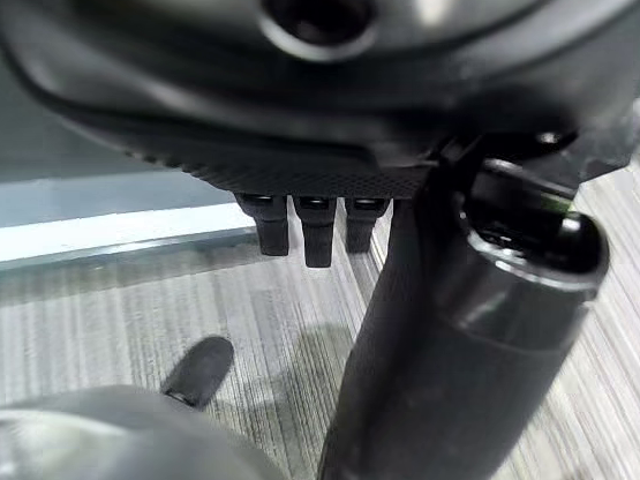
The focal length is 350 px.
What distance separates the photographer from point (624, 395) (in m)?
0.646

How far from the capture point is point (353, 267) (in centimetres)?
66.3

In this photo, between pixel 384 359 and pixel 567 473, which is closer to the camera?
pixel 384 359

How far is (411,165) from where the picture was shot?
0.214 feet

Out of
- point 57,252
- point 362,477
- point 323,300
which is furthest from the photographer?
point 323,300

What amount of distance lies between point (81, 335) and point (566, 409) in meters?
0.835

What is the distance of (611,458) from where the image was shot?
584mm

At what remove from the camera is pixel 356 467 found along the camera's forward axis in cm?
8.0

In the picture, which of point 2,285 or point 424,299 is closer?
point 424,299

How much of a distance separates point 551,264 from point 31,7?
7.8 cm

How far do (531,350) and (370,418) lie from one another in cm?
3.7

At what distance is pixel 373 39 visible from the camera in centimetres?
4.8

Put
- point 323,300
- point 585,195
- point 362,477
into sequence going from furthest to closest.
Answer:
point 585,195
point 323,300
point 362,477

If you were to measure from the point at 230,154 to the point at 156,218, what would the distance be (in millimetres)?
445

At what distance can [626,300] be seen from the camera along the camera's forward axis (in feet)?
2.486

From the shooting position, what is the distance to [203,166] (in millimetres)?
74

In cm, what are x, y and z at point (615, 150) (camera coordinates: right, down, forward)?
(5.3, -1.6, 5.9)

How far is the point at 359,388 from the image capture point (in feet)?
0.246

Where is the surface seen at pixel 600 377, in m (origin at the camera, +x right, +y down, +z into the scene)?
(0.575, 0.283, 0.653)

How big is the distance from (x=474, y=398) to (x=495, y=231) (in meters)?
0.029

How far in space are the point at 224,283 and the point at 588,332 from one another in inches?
29.81

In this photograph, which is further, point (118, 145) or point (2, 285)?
point (2, 285)

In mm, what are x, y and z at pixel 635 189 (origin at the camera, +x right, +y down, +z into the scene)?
(913, -146, 938)
